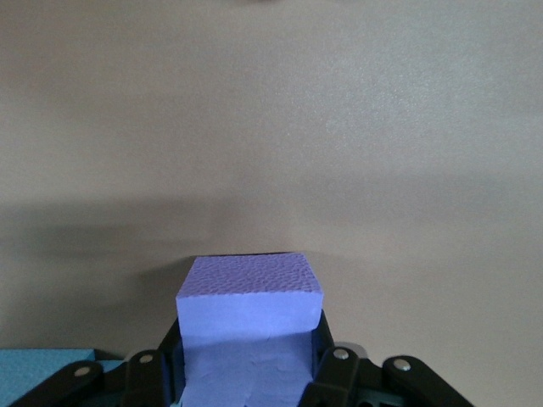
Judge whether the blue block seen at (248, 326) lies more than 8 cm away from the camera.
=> Yes.
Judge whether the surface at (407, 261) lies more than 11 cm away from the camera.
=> Yes.
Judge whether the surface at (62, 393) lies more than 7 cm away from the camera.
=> Yes.
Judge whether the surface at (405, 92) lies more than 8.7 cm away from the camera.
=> Yes.
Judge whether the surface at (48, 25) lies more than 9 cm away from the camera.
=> Yes.
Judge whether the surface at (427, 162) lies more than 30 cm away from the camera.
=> No.
